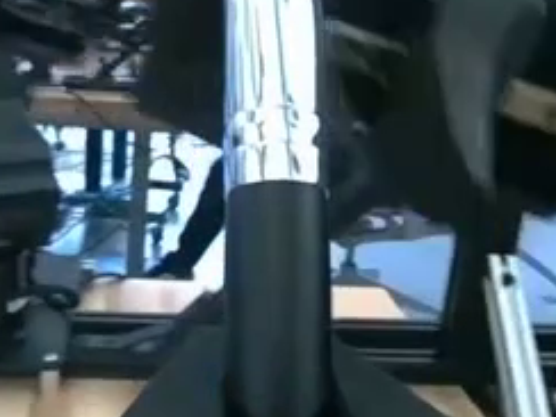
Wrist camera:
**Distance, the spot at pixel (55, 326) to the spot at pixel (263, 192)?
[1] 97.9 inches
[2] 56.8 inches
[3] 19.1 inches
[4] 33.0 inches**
[3]

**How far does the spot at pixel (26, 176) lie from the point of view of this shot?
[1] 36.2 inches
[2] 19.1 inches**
[2]

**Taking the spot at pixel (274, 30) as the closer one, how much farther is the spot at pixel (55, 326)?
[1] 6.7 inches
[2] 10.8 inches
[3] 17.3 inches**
[3]

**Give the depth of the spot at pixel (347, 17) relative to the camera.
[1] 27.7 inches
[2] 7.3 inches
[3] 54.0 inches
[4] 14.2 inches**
[2]

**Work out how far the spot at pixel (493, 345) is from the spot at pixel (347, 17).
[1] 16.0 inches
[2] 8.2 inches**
[1]

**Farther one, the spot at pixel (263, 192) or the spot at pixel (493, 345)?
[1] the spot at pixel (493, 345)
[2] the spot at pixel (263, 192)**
[1]

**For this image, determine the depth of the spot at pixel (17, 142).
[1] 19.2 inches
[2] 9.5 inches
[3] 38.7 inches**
[1]

